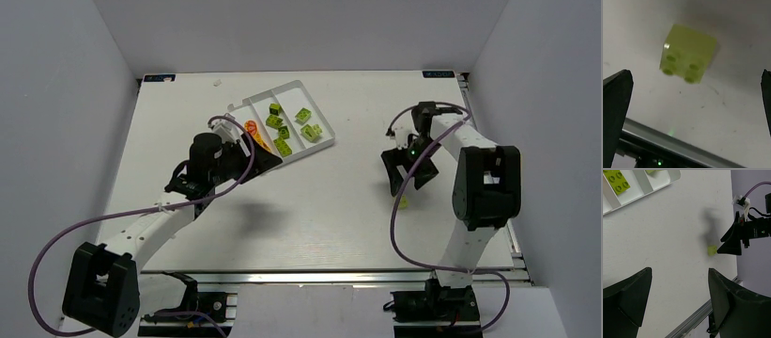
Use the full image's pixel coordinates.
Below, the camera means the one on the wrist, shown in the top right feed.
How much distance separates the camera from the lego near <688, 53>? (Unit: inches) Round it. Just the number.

6

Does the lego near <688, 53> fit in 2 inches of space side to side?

yes

